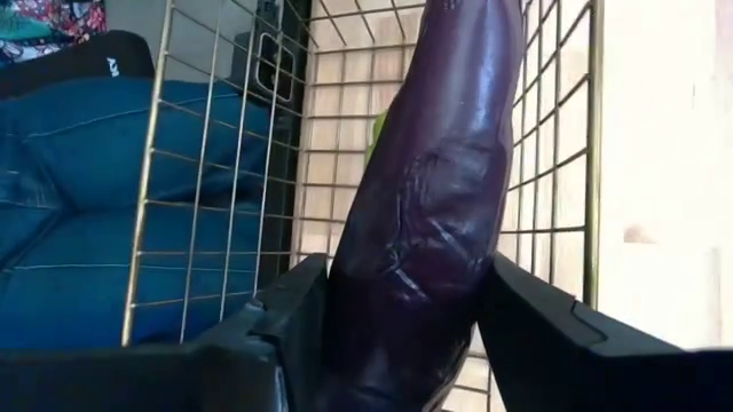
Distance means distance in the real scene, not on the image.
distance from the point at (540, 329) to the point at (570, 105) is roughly twenty-three centimetres
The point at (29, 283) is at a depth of forty-six centimetres.
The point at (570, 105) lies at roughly twenty-five centimetres from the camera.
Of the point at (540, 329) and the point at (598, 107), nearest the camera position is the point at (540, 329).
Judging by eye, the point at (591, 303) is twelve centimetres from the camera.
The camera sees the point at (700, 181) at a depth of twenty-two centimetres.
